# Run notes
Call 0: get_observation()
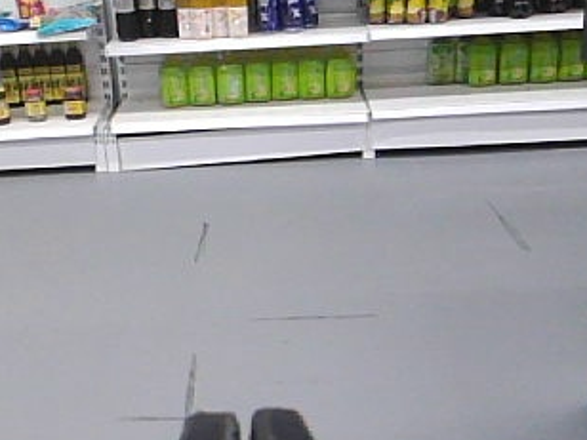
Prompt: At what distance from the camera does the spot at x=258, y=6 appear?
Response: 3.20 meters

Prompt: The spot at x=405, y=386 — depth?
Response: 1.88 meters

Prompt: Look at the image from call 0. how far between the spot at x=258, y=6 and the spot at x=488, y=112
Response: 0.85 meters

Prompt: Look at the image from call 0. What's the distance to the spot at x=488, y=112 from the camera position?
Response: 3.21 meters

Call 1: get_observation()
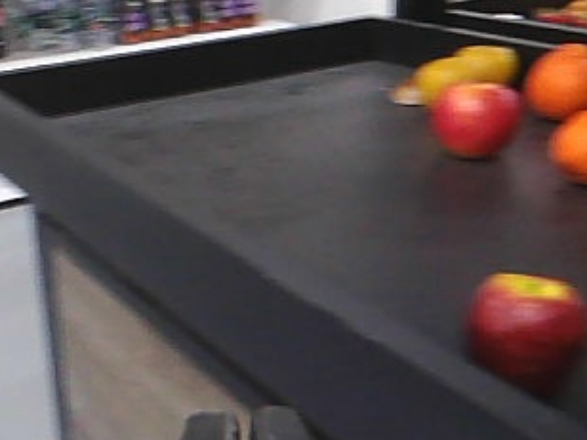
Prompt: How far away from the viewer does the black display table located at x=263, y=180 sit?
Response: 1.05 meters

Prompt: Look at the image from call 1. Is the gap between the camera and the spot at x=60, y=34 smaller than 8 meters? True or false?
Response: true

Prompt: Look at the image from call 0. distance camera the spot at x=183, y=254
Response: 2.54 meters

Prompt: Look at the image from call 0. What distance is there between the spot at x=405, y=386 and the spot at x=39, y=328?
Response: 0.86 meters

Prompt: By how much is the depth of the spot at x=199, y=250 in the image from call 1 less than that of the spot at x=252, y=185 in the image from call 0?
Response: 2.30 meters

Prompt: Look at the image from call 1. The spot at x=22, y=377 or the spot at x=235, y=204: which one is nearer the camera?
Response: the spot at x=235, y=204

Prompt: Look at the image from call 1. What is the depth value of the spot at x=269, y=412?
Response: 0.11 meters

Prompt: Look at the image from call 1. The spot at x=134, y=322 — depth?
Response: 1.06 meters

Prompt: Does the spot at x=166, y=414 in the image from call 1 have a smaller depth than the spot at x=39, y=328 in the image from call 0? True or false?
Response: true

